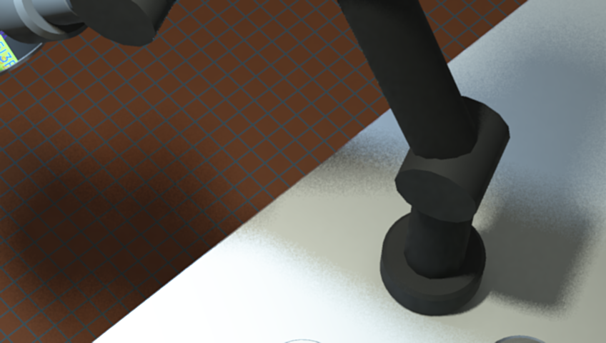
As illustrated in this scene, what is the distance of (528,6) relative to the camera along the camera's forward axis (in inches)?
72.31

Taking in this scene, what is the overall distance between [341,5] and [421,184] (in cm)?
19.6

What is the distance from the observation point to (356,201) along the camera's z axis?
5.655 ft

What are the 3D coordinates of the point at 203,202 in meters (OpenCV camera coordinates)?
(-0.134, 0.042, 2.549)

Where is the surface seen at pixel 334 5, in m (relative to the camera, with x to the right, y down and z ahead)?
(0.045, -0.238, 2.715)

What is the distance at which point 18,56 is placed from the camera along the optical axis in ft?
5.33

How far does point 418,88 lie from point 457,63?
391 mm

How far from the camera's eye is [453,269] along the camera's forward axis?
5.384ft

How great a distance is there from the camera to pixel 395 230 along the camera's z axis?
167.1 centimetres

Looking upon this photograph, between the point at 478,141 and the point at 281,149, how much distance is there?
111.3cm

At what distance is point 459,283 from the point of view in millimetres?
1647

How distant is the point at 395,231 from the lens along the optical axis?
1.67 meters

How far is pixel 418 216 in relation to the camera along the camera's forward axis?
1.57 m

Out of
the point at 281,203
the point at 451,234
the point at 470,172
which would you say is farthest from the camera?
the point at 281,203

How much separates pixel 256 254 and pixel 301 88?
0.97 m

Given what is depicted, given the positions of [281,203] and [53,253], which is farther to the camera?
[53,253]

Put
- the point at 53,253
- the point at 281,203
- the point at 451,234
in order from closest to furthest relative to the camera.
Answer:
1. the point at 451,234
2. the point at 281,203
3. the point at 53,253

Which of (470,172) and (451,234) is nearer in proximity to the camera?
(470,172)

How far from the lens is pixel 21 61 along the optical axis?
162.7 cm

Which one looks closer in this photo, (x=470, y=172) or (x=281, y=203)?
(x=470, y=172)

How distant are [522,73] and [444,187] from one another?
0.34 meters

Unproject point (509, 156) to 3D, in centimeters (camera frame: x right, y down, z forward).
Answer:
(19.1, -1.4, 175.2)

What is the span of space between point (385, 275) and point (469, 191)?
206 millimetres
